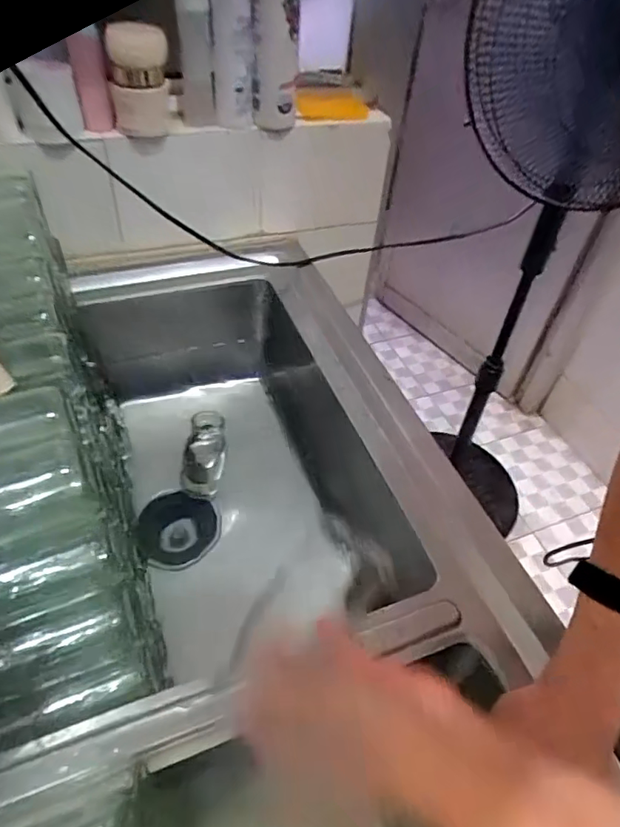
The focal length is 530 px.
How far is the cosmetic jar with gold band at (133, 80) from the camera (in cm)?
67.9
